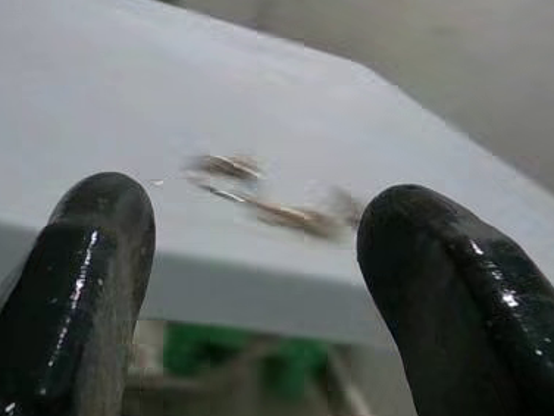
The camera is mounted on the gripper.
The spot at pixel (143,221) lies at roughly 0.096 m from the camera.
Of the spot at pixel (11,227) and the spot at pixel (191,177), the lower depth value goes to the spot at pixel (11,227).
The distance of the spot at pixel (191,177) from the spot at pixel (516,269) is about 0.297 m.
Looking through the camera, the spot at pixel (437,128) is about 0.846 m away.
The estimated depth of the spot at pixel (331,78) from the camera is 0.869 m.
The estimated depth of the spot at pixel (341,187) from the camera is 0.450 m.
